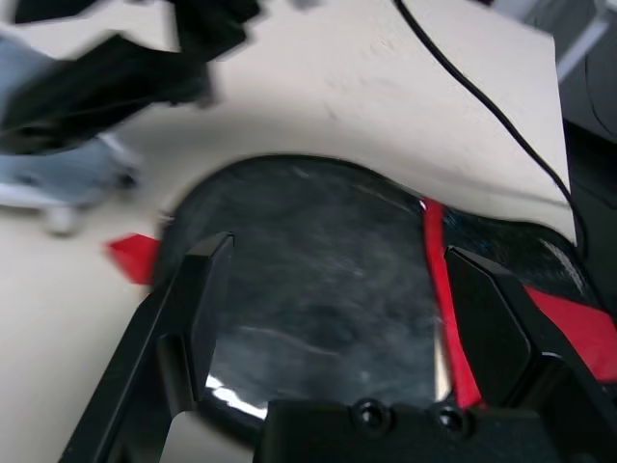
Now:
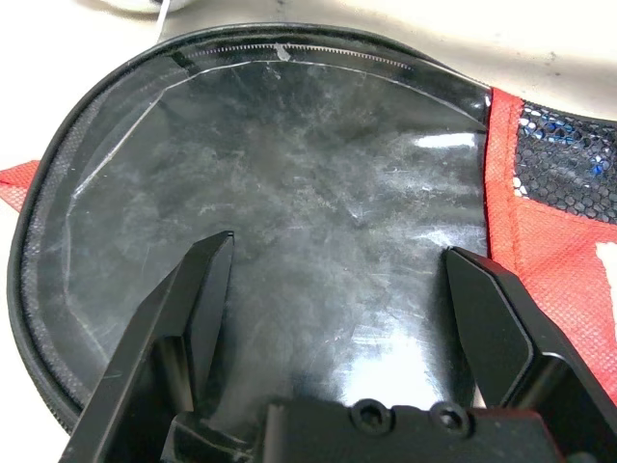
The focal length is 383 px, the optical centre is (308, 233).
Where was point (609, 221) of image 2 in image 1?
hidden
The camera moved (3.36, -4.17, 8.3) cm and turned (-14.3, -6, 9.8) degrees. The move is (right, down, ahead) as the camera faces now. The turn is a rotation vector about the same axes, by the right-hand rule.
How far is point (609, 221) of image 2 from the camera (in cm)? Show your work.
In image 1: hidden, so can't triangulate
Depth ≈ 14.4 cm
